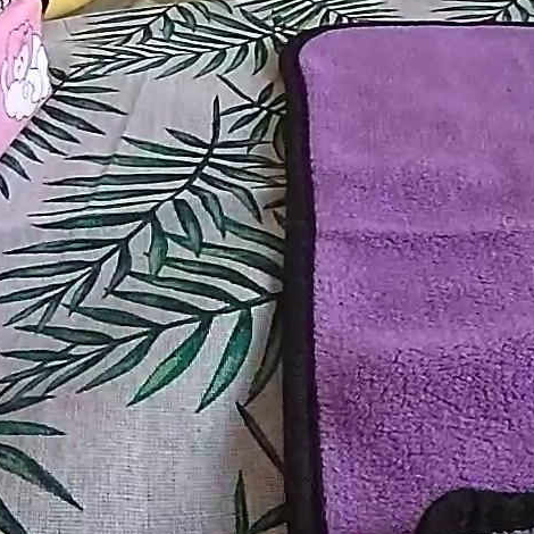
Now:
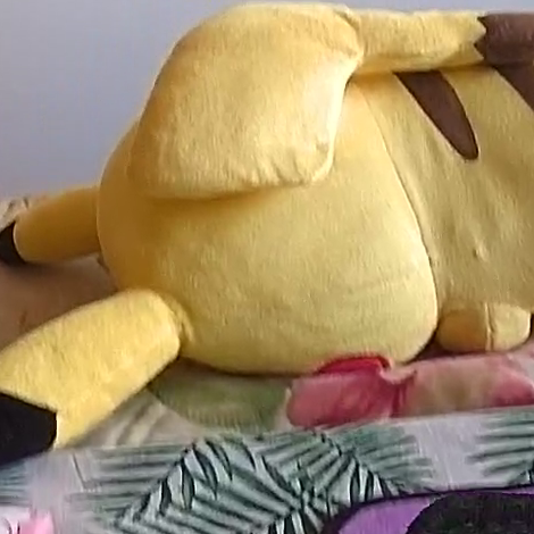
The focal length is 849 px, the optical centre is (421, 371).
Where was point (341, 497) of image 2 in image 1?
[311, 27]
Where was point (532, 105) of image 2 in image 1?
out of view
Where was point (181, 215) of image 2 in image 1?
out of view
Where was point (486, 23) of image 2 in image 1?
out of view
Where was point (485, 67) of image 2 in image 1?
out of view
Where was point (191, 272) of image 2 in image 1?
out of view
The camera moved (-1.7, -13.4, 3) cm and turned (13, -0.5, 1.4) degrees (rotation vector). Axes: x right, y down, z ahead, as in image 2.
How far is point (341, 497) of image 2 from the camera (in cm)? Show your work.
Match in image 1: (311, 27)
Lens distortion: too large to triangulate
Estimated depth ≈ 38.7 cm
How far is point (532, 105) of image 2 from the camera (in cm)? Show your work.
Match in image 1: out of view, so can't triangulate
Estimated depth ≈ 50.0 cm
